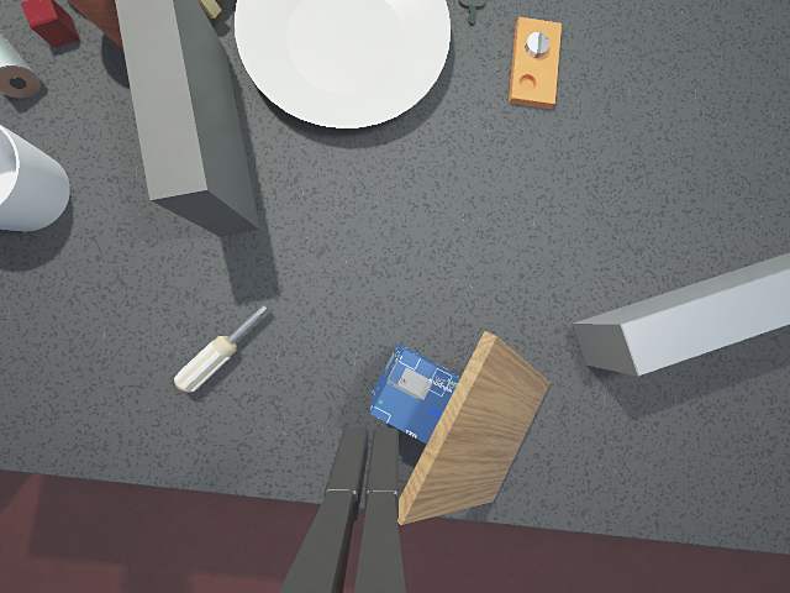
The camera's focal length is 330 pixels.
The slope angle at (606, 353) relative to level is 90 degrees.
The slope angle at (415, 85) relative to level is 22 degrees.
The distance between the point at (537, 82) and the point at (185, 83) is 12 inches.
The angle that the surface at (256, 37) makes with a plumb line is 68 degrees.
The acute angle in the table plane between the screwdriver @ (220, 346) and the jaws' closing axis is 45 degrees.
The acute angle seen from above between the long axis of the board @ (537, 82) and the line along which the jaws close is 84 degrees.
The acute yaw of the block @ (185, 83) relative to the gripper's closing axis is 78 degrees.
